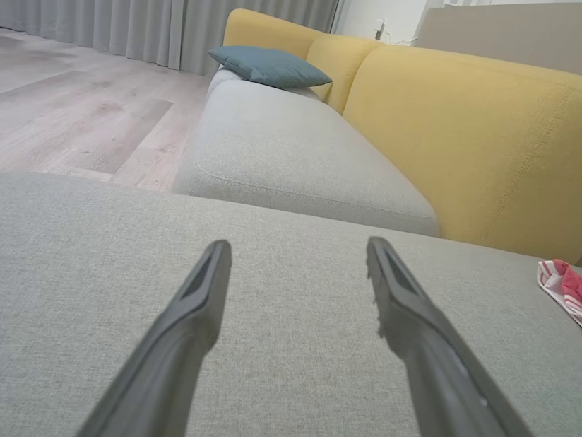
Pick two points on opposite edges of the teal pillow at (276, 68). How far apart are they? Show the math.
True size ~ 65.2 cm
Edge pixels: (208, 52), (330, 81)
Apparent size = sqrt((330 - 208)**2 + (81 - 52)**2) = 125 px
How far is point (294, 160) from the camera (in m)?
0.71
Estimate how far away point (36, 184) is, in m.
0.39
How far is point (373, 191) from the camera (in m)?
0.71
